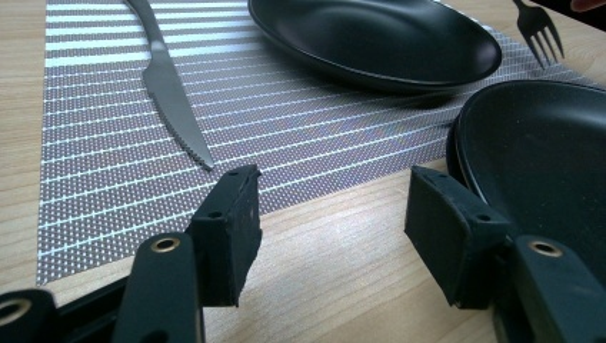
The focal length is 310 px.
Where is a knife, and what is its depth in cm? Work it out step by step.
Pixel: (160, 75)
Endpoints: (149, 92), (180, 80)
Size in the image = √((180 - 149)² + (92 - 80)²) = 33 px
Real size ≈ 2.1 cm
Distance = focal length × real size / size in the image = 310 × 2.1 / 33 = 19.7 cm
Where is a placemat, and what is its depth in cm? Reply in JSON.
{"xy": [329, 135], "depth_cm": 18.7}
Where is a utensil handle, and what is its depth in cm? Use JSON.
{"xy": [146, 19], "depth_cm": 25.1}
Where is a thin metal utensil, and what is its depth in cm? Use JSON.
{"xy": [535, 23], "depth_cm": 29.7}
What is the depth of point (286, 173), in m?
0.160
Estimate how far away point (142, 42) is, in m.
0.229
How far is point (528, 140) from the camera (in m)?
0.177
